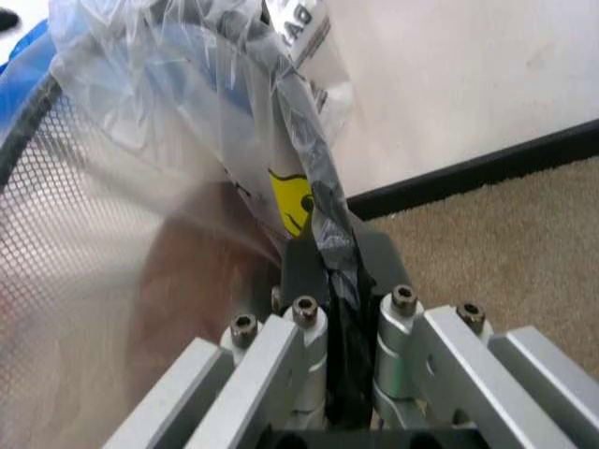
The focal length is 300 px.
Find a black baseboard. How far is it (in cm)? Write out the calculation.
Position in the image: (573, 144)
Edge pixels: (472, 159), (480, 185)
Span in pixels = √((480 - 472)² + (185 - 159)²) = 27 px
Real span ≈ 4.1 cm
Depth = focal length × real span / span in pixels = 300 × 4.1 / 27 = 45.6 cm
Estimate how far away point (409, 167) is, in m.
0.494
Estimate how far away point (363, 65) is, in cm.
39.9
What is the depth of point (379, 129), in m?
0.454
